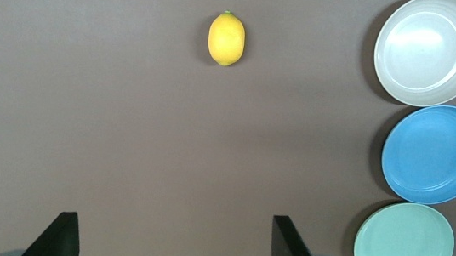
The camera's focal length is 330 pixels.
longest extent of the lemon near [226, 31]: 9.2 cm
true width of the lemon near [226, 31]: 6.1 cm
measured depth of the lemon near [226, 31]: 54.3 cm
